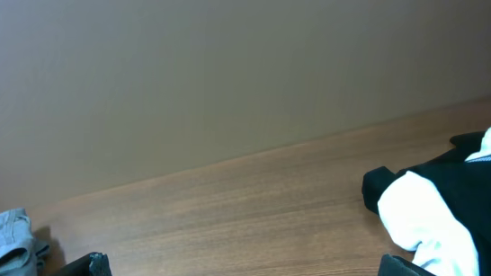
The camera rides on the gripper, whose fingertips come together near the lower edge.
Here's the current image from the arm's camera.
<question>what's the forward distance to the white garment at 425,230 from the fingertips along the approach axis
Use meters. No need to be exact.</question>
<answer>approx. 0.16 m</answer>
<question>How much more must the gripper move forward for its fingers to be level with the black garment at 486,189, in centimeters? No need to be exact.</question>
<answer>approx. 21 cm</answer>
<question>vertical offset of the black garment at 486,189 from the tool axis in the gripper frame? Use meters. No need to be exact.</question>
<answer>0.09 m down</answer>
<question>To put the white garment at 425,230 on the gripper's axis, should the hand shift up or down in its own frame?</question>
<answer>down</answer>
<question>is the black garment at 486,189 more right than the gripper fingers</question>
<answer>yes</answer>
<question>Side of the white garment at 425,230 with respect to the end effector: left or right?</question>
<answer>right</answer>
